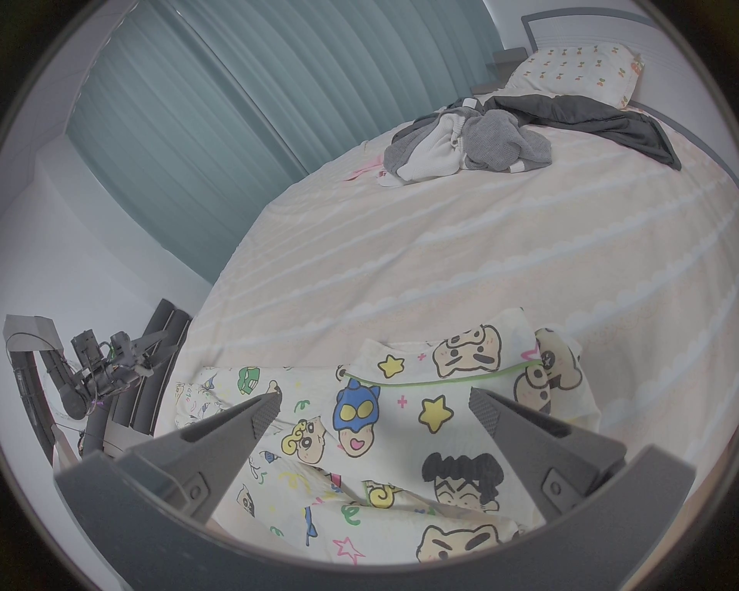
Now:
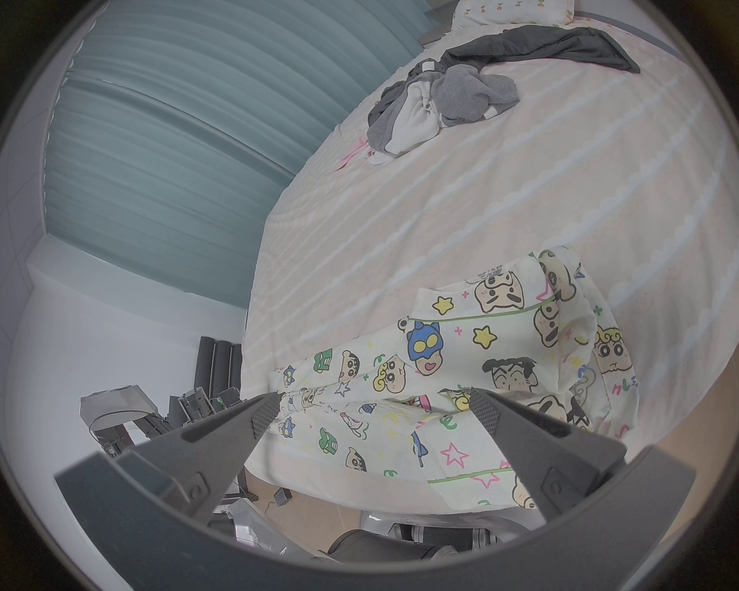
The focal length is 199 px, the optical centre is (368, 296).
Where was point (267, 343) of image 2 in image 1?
[211, 331]
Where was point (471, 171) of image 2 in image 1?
[478, 219]
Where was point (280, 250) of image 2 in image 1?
[262, 241]
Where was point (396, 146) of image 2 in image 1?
[409, 172]
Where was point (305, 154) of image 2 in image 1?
[326, 158]
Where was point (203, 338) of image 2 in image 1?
[164, 301]
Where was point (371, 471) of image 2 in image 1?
[258, 519]
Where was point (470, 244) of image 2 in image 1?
[450, 301]
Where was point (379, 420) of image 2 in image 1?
[276, 475]
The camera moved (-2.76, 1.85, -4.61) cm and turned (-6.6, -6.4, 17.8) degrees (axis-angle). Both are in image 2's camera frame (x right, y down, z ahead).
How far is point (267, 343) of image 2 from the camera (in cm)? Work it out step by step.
Match in image 1: (211, 331)
Lens distortion: too large to triangulate
Depth by eye ~ 55.4 cm
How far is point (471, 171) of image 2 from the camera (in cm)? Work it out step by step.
Match in image 1: (478, 219)
Lens distortion: too large to triangulate
Depth by eye ~ 23.7 cm
